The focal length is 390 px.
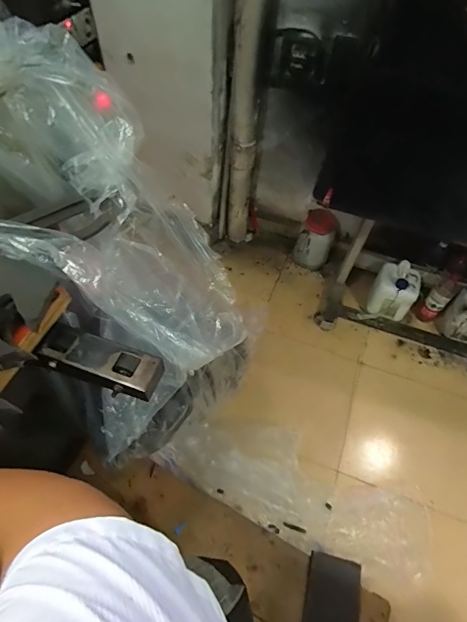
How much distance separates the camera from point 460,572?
128.5 centimetres

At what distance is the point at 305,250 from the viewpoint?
2011 millimetres

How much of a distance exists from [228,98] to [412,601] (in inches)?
76.82

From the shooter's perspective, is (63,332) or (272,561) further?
(272,561)

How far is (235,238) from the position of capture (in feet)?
7.048

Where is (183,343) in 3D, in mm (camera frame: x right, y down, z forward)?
(-87, 57, 673)

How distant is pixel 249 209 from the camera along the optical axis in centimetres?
202.3

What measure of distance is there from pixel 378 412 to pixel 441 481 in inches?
12.86

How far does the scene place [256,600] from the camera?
1141mm

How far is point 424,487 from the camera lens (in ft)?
4.858

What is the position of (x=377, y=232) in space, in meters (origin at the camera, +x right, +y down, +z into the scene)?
(0.664, -0.360, 1.778)

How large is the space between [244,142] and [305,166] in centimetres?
30.0

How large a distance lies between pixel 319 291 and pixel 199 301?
128.4cm

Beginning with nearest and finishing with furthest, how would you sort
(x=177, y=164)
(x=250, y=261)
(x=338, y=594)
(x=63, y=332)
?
1. (x=63, y=332)
2. (x=338, y=594)
3. (x=177, y=164)
4. (x=250, y=261)

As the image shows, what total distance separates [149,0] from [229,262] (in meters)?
1.117

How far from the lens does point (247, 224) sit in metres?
2.092

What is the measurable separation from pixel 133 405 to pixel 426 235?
1.544 metres

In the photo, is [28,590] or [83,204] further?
[83,204]

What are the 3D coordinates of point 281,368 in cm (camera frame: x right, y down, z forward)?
(21.3, 25.6, 172.4)

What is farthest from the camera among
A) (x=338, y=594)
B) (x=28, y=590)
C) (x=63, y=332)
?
(x=338, y=594)

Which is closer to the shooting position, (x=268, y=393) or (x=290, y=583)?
(x=290, y=583)

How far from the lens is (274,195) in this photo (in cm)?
194.3

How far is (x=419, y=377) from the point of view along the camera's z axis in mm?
1712
